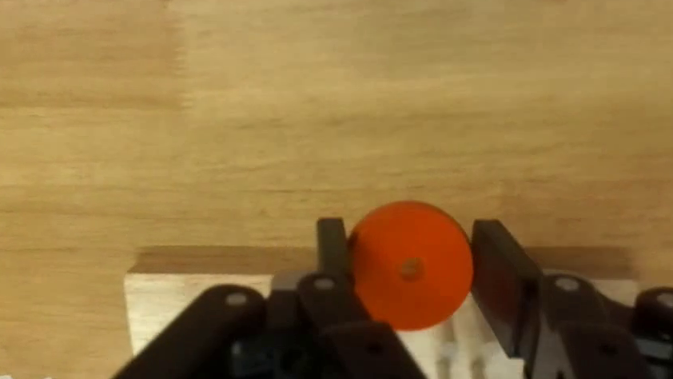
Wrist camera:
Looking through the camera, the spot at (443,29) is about 9.2 inches away.
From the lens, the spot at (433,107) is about 9.5 inches away.
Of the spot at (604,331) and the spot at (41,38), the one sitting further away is the spot at (41,38).
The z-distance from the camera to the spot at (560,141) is 9.4 inches.
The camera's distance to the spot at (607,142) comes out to 9.4 inches.
